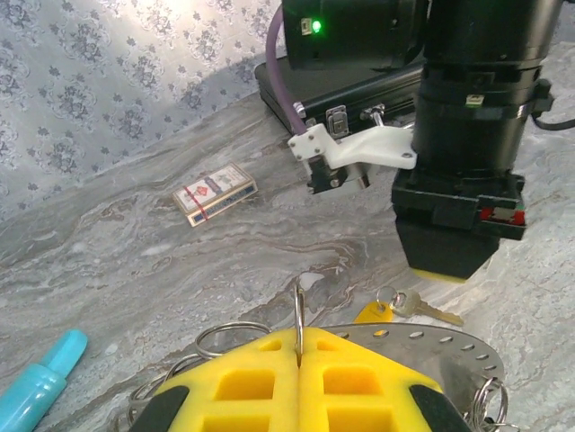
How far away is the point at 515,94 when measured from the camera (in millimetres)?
160

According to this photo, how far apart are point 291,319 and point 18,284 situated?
1.055 ft

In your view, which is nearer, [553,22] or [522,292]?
[553,22]

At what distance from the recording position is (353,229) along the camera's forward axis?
1.131ft

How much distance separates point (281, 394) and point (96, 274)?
14.83 inches

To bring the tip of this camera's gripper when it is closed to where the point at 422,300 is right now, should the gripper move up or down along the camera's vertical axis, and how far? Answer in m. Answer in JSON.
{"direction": "down", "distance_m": 0.029}

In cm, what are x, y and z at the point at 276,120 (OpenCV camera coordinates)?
(-2.5, -15.1, 55.4)

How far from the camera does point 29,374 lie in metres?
0.26

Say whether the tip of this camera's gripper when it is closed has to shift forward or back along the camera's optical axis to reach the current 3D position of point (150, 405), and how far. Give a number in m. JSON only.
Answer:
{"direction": "back", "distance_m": 0.034}

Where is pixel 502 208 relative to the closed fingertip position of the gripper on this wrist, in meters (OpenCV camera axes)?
(0.102, -0.039, 0.078)

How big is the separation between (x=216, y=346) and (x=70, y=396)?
120mm

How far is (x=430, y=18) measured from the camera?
16.5 centimetres

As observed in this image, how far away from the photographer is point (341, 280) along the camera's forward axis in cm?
30.2

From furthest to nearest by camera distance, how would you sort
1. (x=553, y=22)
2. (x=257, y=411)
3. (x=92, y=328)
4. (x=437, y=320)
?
1. (x=92, y=328)
2. (x=437, y=320)
3. (x=553, y=22)
4. (x=257, y=411)

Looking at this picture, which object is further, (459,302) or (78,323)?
(78,323)

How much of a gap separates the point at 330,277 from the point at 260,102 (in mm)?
412

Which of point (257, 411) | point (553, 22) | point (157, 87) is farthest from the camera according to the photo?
point (157, 87)

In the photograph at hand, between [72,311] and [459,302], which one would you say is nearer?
[459,302]

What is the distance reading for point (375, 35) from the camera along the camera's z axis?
15.9 centimetres

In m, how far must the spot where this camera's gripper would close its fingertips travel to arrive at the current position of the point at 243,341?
0.20

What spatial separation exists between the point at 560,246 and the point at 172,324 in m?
0.33

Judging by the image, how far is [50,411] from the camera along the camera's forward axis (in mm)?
268

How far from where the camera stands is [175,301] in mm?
323

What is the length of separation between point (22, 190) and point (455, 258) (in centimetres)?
59.3

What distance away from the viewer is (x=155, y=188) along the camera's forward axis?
1.567 feet

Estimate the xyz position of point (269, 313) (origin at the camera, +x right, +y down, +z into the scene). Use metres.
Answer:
(-0.019, 0.080, 0.293)

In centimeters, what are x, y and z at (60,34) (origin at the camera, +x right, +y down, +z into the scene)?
(-31.6, -24.8, 47.6)
